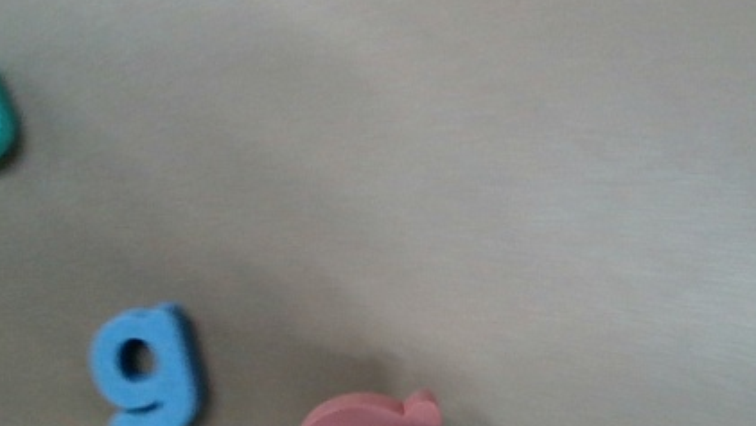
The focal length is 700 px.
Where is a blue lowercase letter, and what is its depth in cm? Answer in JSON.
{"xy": [151, 371], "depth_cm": 18.0}
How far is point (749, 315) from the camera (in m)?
0.182
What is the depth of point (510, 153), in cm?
17.9
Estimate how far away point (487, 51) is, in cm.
17.7
